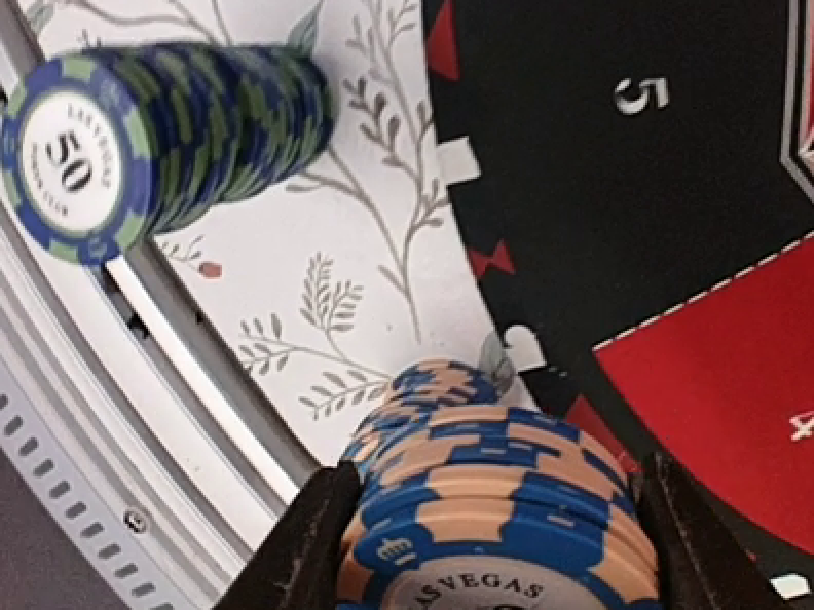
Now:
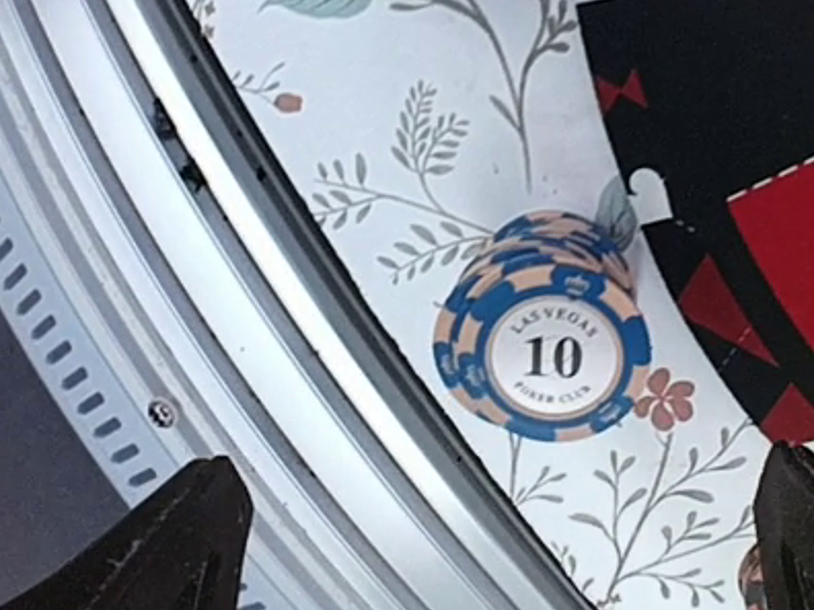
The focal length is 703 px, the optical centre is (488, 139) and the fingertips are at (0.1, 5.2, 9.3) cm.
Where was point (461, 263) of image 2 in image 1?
[368, 404]
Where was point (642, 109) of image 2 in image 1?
[510, 275]
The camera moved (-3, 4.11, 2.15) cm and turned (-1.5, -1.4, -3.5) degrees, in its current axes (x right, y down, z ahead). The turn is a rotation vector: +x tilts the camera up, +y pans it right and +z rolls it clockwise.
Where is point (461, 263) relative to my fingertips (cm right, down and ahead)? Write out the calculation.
Match in image 1: (368, 404)
Lens distortion: too large to triangulate
Depth ≈ 19.0 cm
Right of the camera = (x - centre x) × depth / focal length = (461 - 488) × 19.0 / 703 = -0.7 cm
Down from the camera = (y - centre y) × depth / focal length = (263 - 139) × 19.0 / 703 = 3.4 cm
Offset = (right, down, depth) - fingertips = (-0.7, 3.4, 19.0) - (0.1, 5.2, 9.3) = (-0.8, -1.8, 9.7) cm
Between the fingers? no
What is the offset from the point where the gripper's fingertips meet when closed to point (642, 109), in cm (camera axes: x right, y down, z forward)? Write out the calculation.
Match in image 1: (510, 275)
Lens distortion: small
With the camera's turn undone = (510, 275) rotated by (1.5, 1.4, 3.5) degrees = (519, 258)
Disparity in y = 258 - 109 = 149 px
Pixels from centre = 258 - 139 = 119 px
Depth = (focal length × move down - pixels from centre × move ahead) / disparity = (703 × 4.11 - 119 × 2.15) / 149 = (2889.33 - 255.85) / 149 = 2633.48 / 149 = 17.7 cm
Right of the camera = (x - centre x) × depth / focal length = (642 - 488) × 17.7 / 703 = 3.9 cm
Down from the camera = (y - centre y) × depth / focal length = (109 - 139) × 17.7 / 703 = -0.8 cm
Offset = (right, down, depth) - fingertips = (3.9, -0.8, 17.7) - (0.1, 5.2, 9.3) = (3.8, -6.0, 8.4) cm
Between the fingers? no
